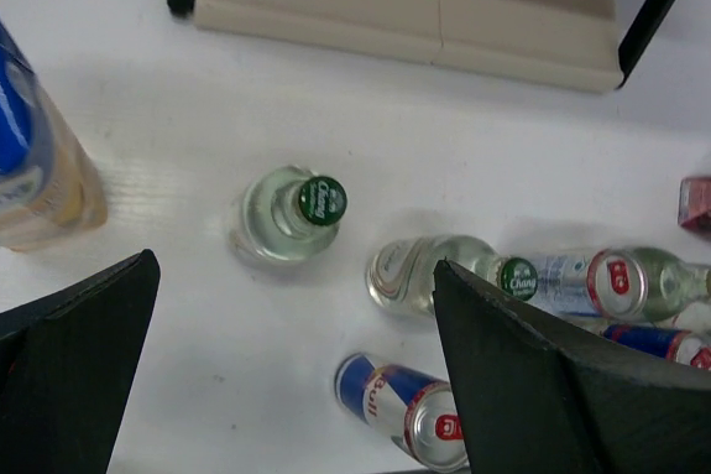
> Estimate the straight-line distance from the gripper tips to the bottle at <398, 277>.
Estimated at 23.1 centimeters.
> Determine if the slim can at <402, 401> is positioned left of the end effector. Return a boolean.
false
> How far forward until the jaws are level with the slim can at <402, 401>?
2.1 centimeters ahead.
